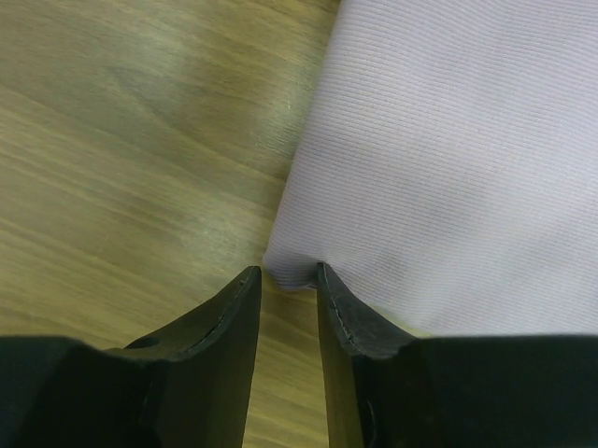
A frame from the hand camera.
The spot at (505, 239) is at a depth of 144mm.
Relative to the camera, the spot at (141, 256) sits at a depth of 165mm.
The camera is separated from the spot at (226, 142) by 154mm.
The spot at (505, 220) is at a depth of 142mm.
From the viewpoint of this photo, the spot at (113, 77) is 150mm away.
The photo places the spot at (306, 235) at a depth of 150mm.
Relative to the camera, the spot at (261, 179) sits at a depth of 157mm.
